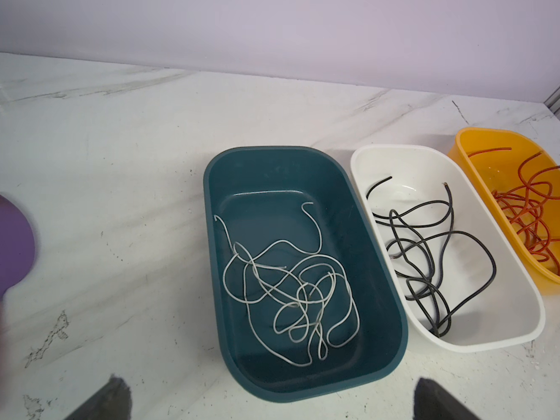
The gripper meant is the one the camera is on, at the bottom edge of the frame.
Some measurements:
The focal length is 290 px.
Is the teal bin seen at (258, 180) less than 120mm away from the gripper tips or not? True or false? False
